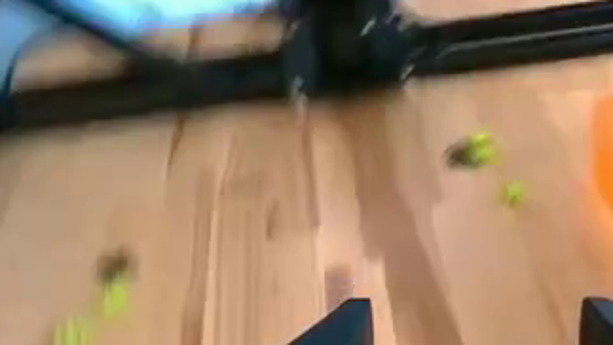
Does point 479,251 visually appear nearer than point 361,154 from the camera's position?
Yes

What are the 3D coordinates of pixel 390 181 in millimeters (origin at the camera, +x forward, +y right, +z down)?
(520, 72, 7)

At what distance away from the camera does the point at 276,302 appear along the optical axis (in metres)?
0.450

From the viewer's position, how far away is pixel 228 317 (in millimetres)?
449

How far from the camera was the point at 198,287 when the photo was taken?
0.475m

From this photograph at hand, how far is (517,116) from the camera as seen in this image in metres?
0.553

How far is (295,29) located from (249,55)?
0.060 m

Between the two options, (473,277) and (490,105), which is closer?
(473,277)

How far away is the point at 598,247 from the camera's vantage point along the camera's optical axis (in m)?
0.427

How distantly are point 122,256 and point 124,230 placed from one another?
30 millimetres

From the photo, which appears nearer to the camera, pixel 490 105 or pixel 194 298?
pixel 194 298

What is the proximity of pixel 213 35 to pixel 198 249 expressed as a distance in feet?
1.060

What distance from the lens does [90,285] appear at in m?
0.495

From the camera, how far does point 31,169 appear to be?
2.018ft

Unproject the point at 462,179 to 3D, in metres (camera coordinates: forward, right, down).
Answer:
(0.506, 0.131, 0.005)

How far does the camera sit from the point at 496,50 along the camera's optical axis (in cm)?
61.7

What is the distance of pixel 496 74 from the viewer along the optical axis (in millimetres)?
605

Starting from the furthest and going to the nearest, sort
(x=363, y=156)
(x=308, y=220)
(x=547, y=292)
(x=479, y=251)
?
(x=363, y=156) → (x=308, y=220) → (x=479, y=251) → (x=547, y=292)

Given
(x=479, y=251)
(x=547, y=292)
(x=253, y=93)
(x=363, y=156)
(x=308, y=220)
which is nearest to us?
(x=547, y=292)

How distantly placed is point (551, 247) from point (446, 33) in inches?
11.65

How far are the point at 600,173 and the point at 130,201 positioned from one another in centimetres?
39.2

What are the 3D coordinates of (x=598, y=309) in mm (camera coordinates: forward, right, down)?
(91, 46, 22)

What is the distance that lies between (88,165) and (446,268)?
1.133 feet
